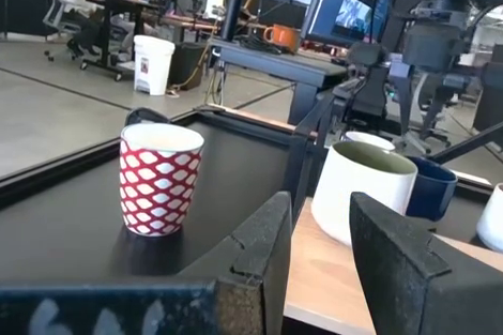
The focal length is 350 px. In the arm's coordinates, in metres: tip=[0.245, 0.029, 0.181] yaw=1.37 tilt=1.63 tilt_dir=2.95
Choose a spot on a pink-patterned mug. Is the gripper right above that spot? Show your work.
Pink-patterned mug: pixel (159, 177)
Where the gripper would land: below the picture
Gap right in the picture ≈ -0.120 m
Gap up in the picture ≈ 0.229 m
Picture right, in the arm's axes = (cos(yaw), sin(yaw)) = (cos(1.37), sin(1.37)) = (0.199, 0.980)
Picture up, in the arm's axes = (-sin(yaw), cos(yaw)) = (-0.980, 0.199)
Move = gap right · picture right + gap up · picture up = -0.120 · (0.199, 0.980) + 0.229 · (-0.980, 0.199) = (-0.248, -0.072) m
Target = tip + move = (0.245, 0.029) + (-0.248, -0.072) = (-0.003, -0.043) m
Distance to move = √((-0.248)² + (-0.072)²) = 0.258 m
Lined up (within 0.02 m)? 0.258 ≥ 0.02, so no
